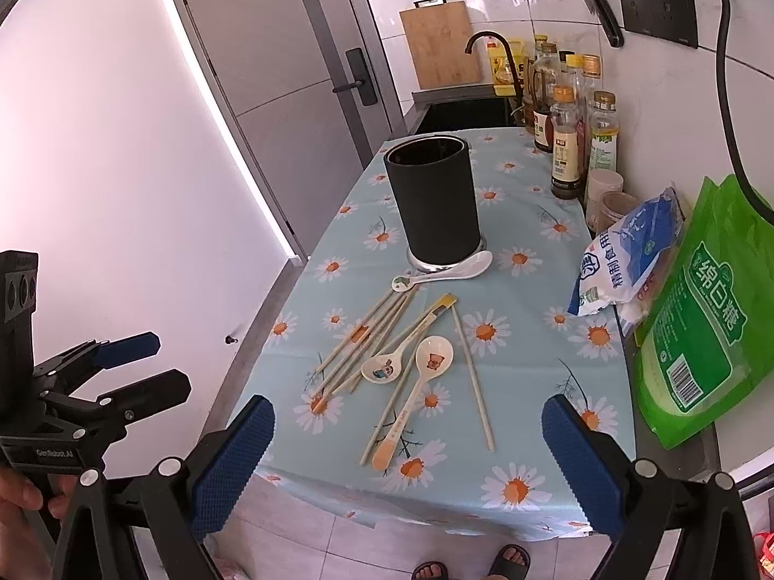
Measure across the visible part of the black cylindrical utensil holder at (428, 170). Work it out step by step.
Actual size ≈ 9.9 cm
Edge pixels: (399, 211), (474, 190)
Apparent size = √((474 − 399)² + (211 − 190)²) = 78 px
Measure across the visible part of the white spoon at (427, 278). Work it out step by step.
Actual size ≈ 13.8 cm
Edge pixels: (393, 289), (492, 259)
Apparent size = √((492 − 393)² + (289 − 259)²) = 103 px
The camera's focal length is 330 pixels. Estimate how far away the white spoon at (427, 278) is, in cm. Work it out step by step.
Distance from the camera = focal length × actual size ÷ apparent size = 330 × 13.8 ÷ 103 = 44.2 cm
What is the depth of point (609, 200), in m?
0.35
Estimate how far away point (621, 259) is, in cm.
31.9
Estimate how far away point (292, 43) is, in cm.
104.6
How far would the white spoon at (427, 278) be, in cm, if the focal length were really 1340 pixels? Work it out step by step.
Distance from the camera = focal length × actual size ÷ apparent size = 1340 × 13.8 ÷ 103 = 179.5 cm
